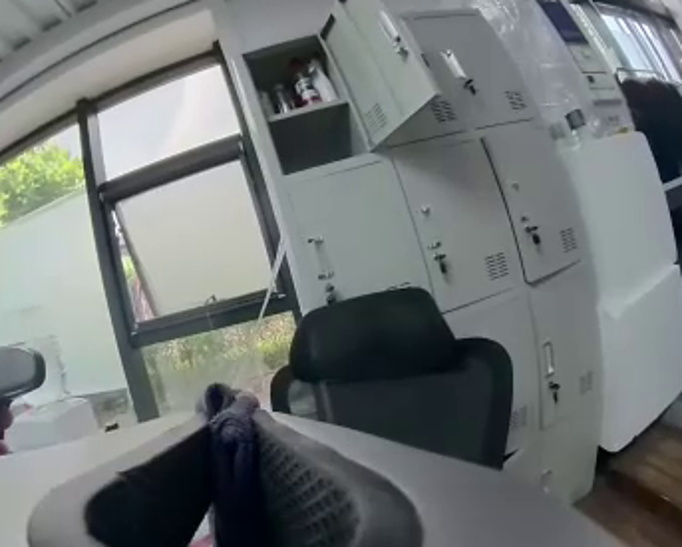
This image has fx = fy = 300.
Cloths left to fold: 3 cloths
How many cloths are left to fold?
3 cloths
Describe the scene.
A room with a bank of pale grey metal lockers, one of them open with bottles and other items on its shelf. A black mesh-backed office chair stands in front of them by a table, and the gripper holds a dark cloth. On the left, a dark-framed window shows greenery outside.
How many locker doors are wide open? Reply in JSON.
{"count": 1}
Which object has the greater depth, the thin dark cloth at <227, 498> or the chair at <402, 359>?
chair
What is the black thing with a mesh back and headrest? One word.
Chair
